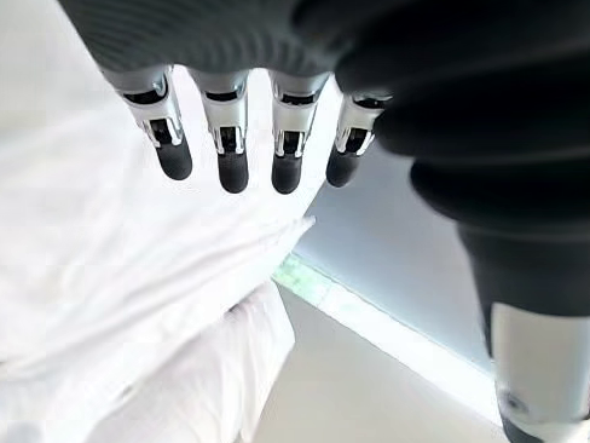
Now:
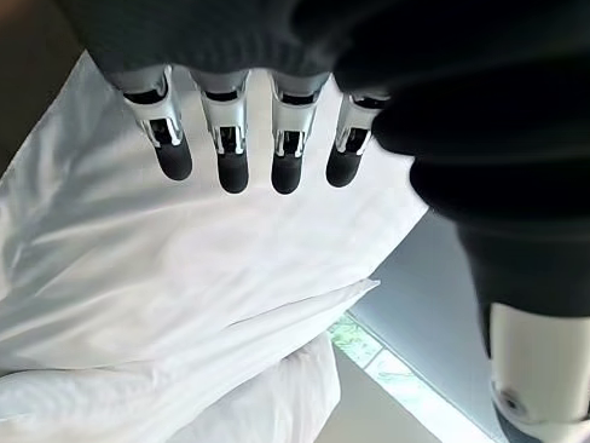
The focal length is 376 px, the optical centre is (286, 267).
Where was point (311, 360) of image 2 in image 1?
[257, 309]
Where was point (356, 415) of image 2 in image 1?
[312, 352]
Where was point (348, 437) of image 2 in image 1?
[307, 374]
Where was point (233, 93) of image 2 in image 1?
on the gripper
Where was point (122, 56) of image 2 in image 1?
on the gripper
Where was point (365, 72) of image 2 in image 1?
on the gripper
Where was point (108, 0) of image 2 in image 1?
on the gripper
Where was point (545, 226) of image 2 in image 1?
on the gripper
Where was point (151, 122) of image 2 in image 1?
on the gripper
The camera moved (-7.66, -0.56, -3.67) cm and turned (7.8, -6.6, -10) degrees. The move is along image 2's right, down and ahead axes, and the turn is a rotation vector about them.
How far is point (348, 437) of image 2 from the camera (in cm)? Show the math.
Same point in image 1: (307, 374)
Lens distortion: small
Corrected for the turn = (307, 374) rotated by (-7.8, 6.6, 10) degrees = (328, 439)
Parallax in x = 328 - 348 = -20 px
Pixels from centre = 328 - 286 = 42 px
Depth = (focal length * move right - pixels from centre * move ahead) / parallax = (376 * (-7.66) - 42 * (-3.67)) / (-20) = (-2880.16 - (-154.14)) / (-20) = -2726.02 / (-20) = 136.3 cm
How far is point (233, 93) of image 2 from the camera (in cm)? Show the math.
Same point in image 1: it moves with the camera, so can't triangulate
Estimated depth ~ 13.0 cm
